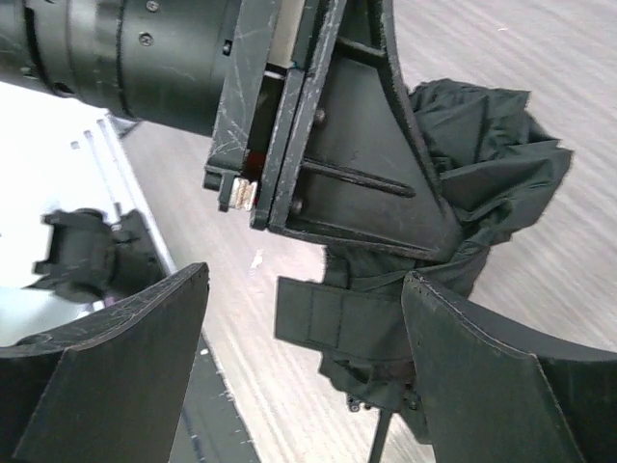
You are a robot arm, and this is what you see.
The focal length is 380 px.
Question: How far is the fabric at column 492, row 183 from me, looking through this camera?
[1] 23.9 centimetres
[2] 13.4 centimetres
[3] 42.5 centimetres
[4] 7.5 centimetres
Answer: [2]

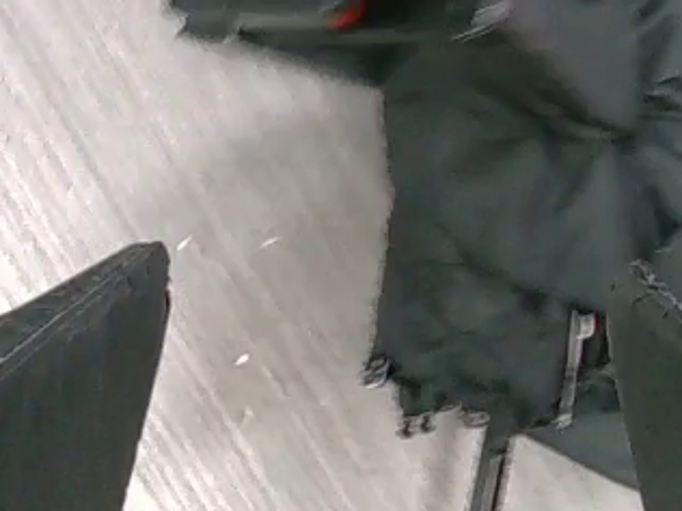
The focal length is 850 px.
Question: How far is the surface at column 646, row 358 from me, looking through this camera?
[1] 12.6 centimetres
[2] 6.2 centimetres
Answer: [1]

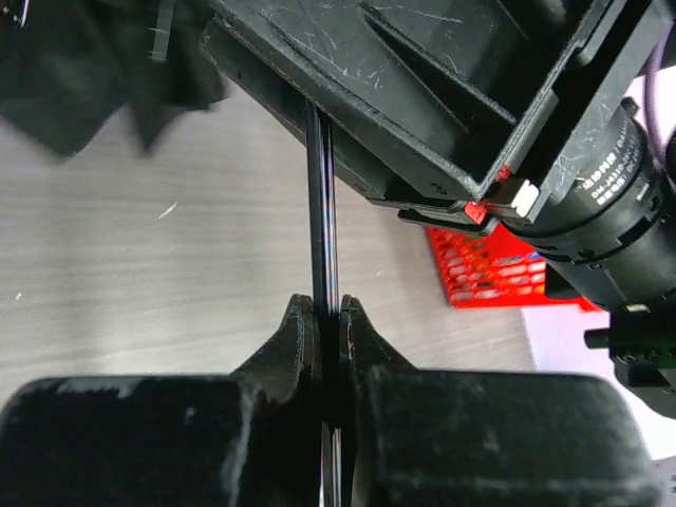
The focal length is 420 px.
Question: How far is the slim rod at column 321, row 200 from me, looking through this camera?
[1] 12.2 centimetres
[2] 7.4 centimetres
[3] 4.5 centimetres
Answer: [1]

